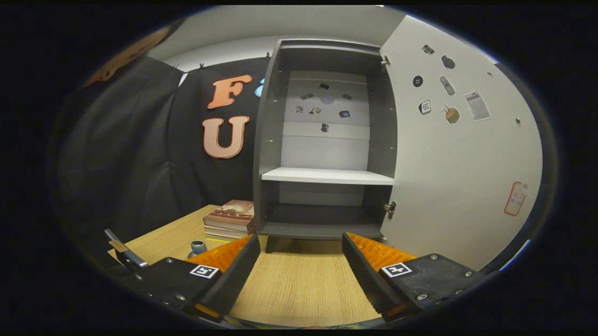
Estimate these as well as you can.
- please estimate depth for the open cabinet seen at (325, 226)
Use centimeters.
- Somewhere near 55.4 cm.
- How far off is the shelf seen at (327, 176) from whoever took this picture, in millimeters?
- Roughly 504 mm.
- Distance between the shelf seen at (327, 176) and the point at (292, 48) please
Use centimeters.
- Best guess: 58.5 cm.
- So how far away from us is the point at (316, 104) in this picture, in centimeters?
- About 76.6 cm from the camera.
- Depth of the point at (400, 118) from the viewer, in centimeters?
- 39.4 cm, roughly.
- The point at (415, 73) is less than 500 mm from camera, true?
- Yep.
